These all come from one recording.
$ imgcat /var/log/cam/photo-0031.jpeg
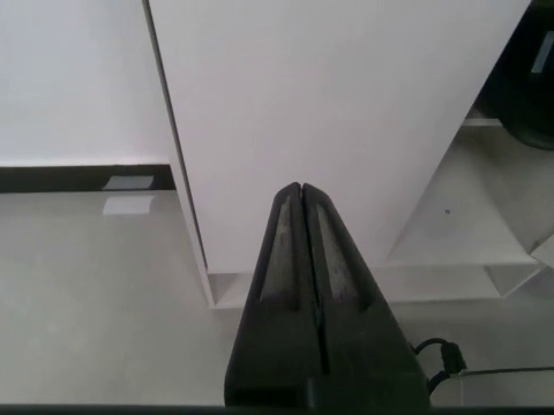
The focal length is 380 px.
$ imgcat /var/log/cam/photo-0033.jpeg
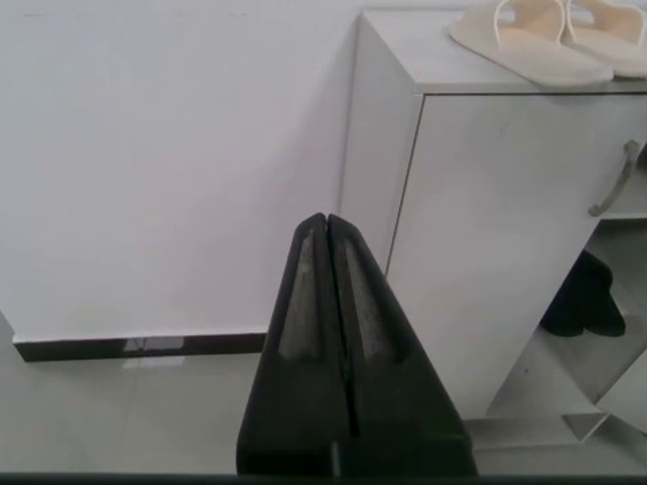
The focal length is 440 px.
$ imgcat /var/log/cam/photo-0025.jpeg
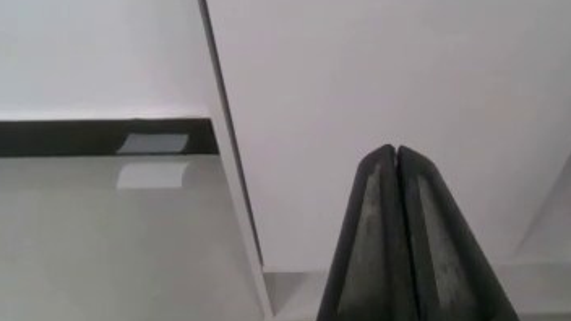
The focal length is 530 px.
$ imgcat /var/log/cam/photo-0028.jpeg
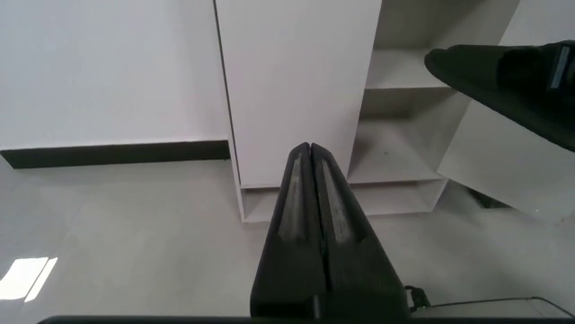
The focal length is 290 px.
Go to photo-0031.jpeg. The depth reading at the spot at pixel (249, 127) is 11.0 inches.
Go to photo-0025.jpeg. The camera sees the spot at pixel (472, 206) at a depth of 14.2 inches.
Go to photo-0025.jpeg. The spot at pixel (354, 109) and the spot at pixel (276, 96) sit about 1.7 inches from each other.
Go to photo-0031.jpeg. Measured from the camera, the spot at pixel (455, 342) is 19.5 inches away.
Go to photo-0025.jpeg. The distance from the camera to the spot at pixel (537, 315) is 19.4 inches.
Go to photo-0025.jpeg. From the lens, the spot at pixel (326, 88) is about 11.4 inches away.
